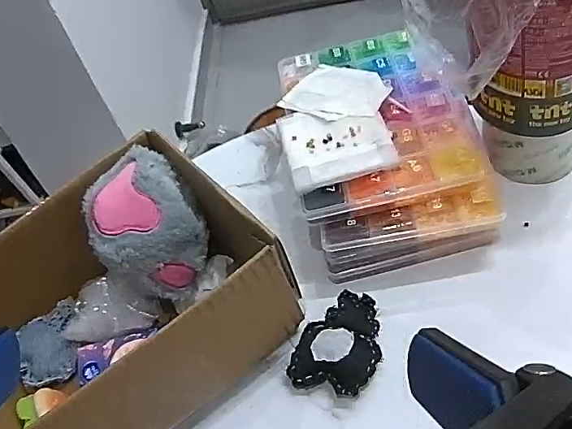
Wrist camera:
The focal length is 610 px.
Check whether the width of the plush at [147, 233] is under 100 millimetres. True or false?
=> true
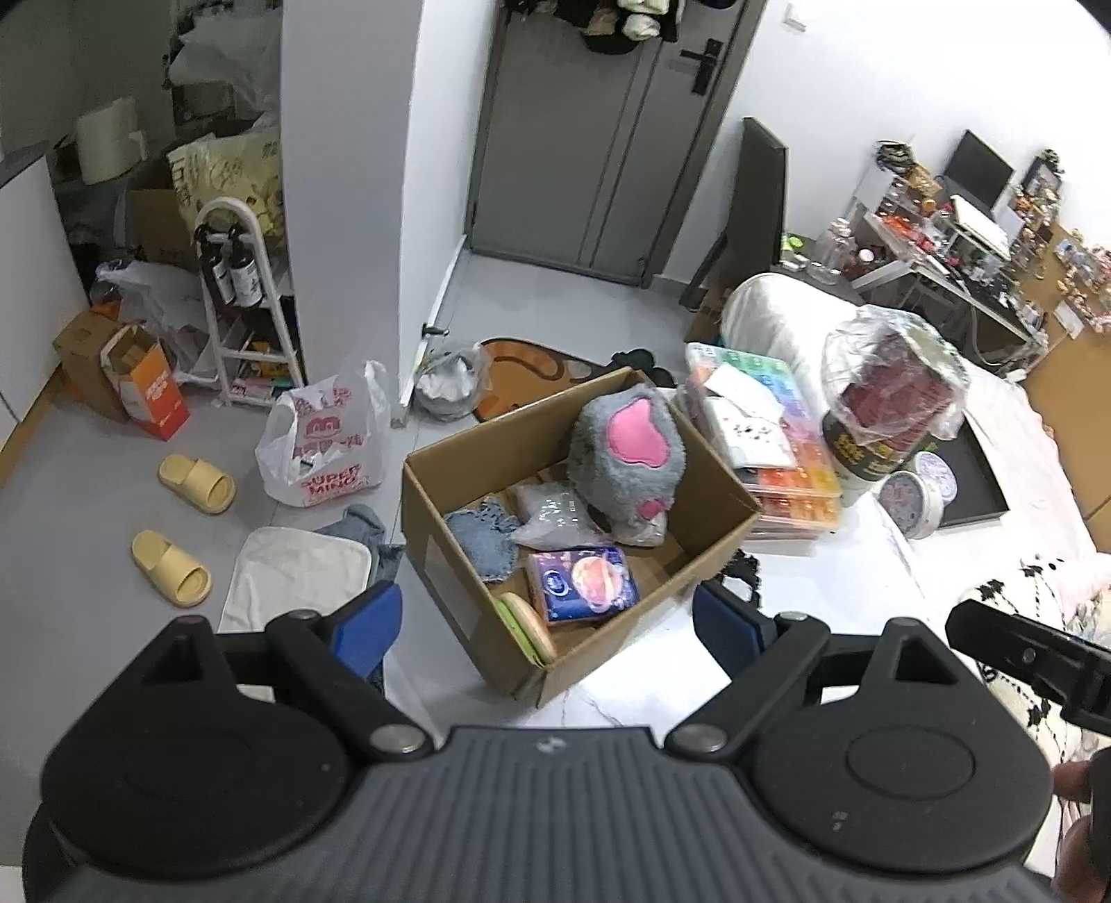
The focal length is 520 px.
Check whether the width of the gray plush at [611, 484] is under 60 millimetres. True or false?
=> false
